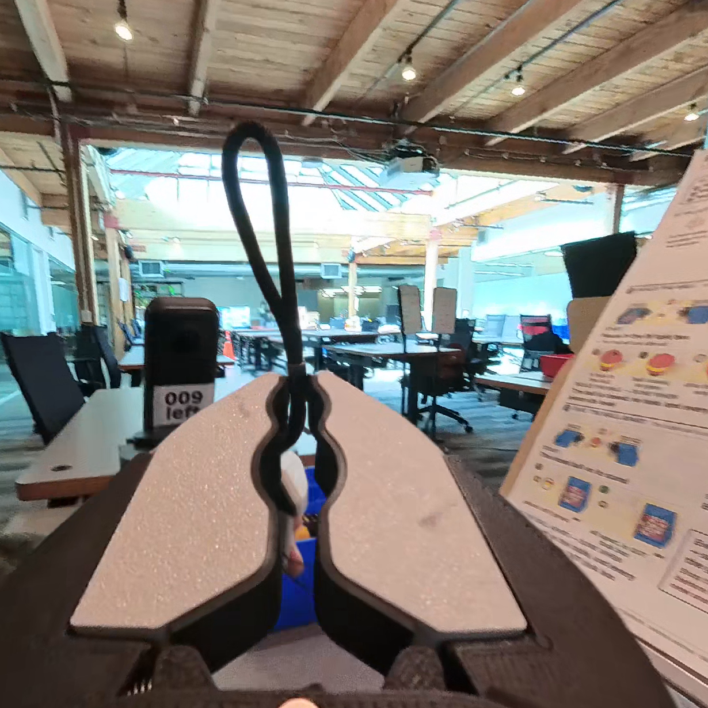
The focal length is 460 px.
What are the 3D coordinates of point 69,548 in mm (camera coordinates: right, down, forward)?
(-46, 32, 66)

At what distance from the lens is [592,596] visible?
0.069 meters

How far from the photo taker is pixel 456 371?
404.1 cm

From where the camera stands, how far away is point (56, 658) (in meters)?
0.051

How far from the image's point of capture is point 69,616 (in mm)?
56

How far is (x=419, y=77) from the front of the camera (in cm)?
526.7

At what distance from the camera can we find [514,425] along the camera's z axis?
453.9 cm

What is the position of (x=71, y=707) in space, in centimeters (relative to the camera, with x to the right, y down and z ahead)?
(-3.3, 4.2, 4.6)

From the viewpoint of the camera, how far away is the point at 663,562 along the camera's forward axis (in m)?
0.330

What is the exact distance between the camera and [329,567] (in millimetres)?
68

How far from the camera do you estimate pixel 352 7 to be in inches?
161.32

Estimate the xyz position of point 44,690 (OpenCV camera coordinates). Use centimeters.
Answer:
(-3.8, 4.1, 4.8)
